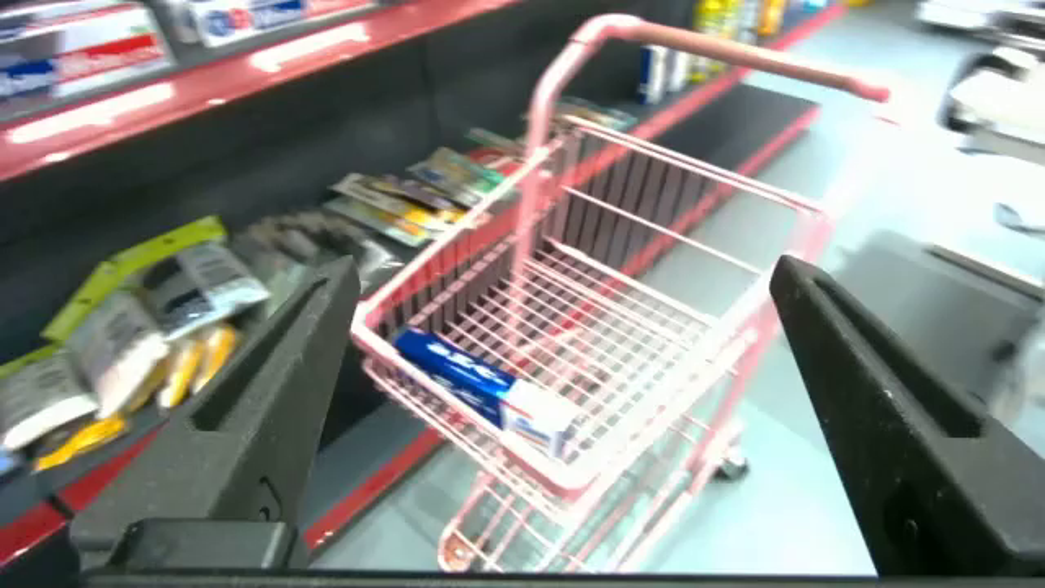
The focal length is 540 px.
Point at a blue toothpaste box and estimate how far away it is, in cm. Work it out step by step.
Location: (528, 410)
Edge pixels: (395, 346), (568, 432)
Size in pixels = sqrt((568 - 395)^2 + (432 - 346)^2) = 193 px
Real size: about 22.8 cm
Distance from the camera = focal length * real size / size in pixels = 540 * 22.8 / 193 = 63.8 cm
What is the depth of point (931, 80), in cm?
237.4
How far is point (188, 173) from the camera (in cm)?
90.4
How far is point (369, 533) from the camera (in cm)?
114.3
